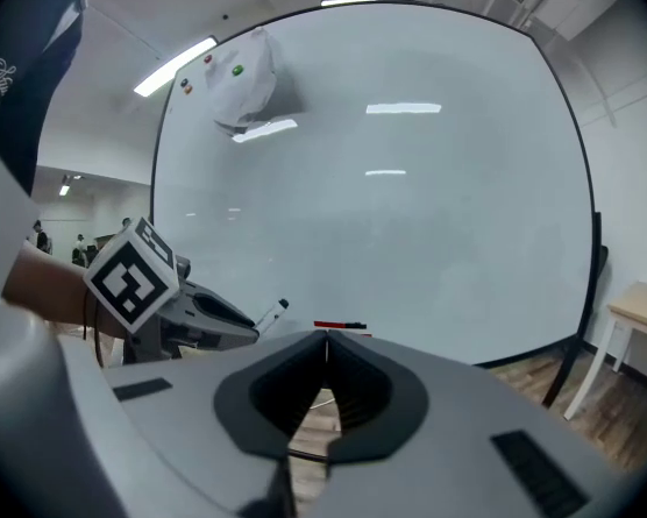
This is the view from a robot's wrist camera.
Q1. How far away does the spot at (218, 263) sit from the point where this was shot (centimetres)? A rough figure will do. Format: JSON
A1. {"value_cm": 36}

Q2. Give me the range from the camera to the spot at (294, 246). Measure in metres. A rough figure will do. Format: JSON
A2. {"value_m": 0.31}

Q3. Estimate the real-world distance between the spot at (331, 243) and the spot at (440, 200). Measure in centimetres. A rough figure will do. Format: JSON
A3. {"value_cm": 20}

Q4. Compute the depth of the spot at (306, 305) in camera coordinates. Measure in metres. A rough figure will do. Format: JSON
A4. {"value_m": 0.32}

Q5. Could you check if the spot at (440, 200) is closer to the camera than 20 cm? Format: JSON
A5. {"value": false}

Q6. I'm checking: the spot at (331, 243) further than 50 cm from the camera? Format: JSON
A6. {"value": false}

